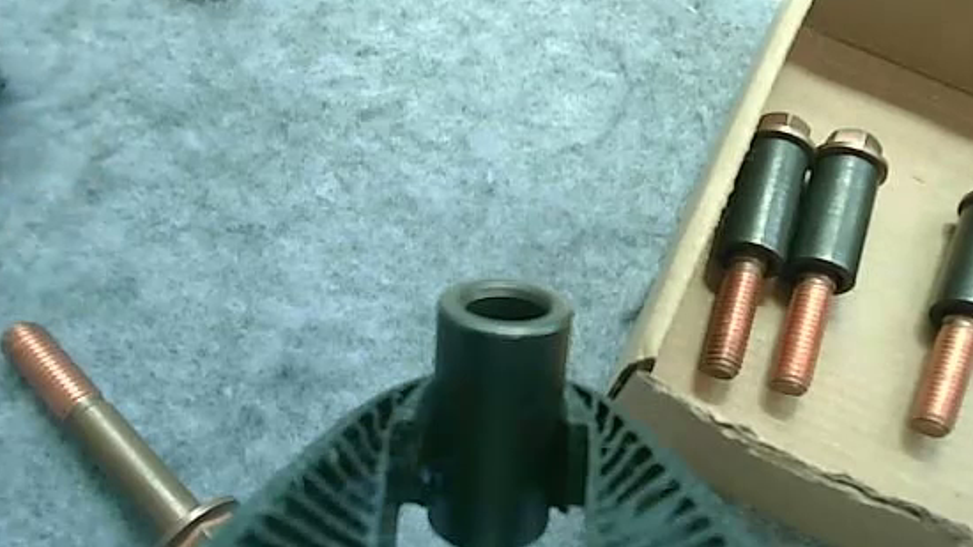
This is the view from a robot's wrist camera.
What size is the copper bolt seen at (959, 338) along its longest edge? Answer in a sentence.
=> I'd say 3.2 cm.
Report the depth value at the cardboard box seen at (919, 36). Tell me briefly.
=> Approximately 24.1 cm.
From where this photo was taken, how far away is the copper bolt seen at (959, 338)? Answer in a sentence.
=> It's roughly 19.8 cm from the lens.
